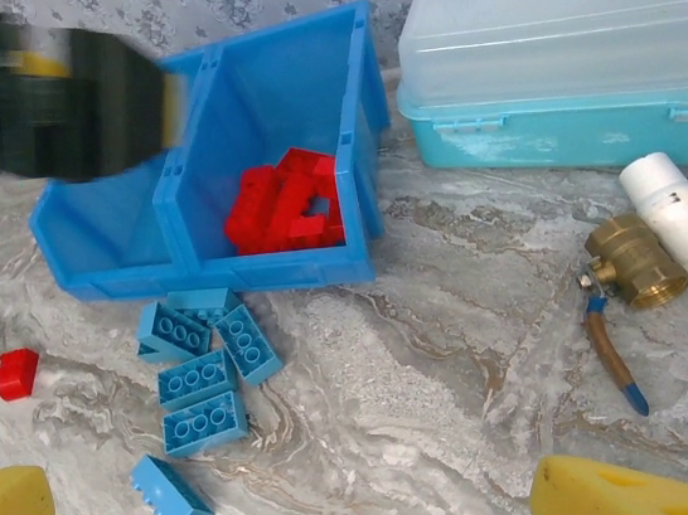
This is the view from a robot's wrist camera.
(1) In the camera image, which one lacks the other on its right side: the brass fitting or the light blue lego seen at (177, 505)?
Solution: the brass fitting
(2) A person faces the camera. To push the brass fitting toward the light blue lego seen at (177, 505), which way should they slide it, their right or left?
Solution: right
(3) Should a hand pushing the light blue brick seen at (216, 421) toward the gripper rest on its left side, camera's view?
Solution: yes
